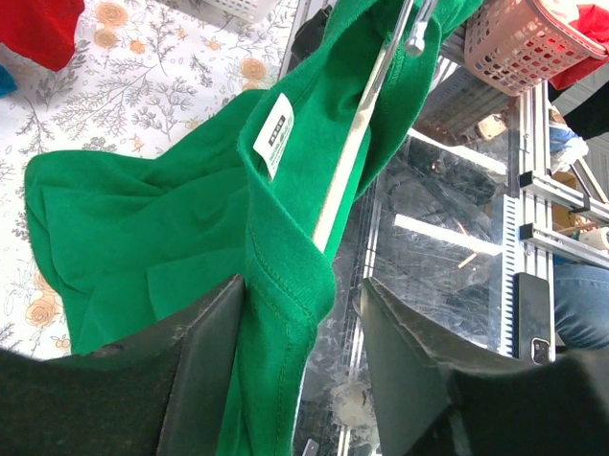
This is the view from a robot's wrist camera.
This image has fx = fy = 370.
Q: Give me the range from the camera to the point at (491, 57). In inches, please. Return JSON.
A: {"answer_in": 27.6}
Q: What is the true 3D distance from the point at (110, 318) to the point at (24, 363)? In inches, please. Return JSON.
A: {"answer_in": 16.6}
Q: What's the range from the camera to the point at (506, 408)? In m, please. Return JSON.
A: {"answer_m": 0.045}
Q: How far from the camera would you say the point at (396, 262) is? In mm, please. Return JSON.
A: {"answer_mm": 584}
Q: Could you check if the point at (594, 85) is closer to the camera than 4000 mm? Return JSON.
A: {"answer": true}
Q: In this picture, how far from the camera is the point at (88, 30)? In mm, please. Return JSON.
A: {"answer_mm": 499}
